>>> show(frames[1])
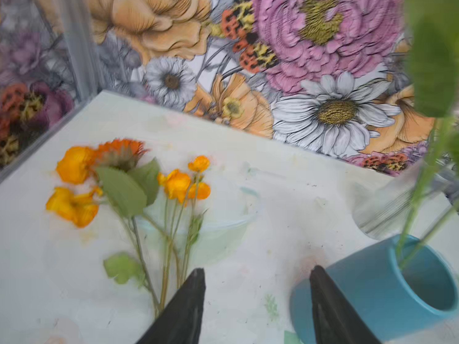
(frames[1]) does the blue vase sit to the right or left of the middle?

Right.

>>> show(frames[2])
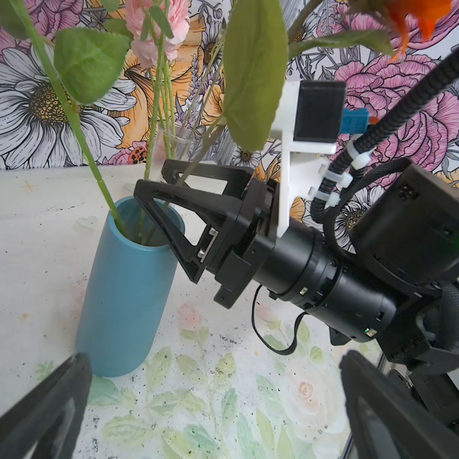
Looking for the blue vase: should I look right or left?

Left.

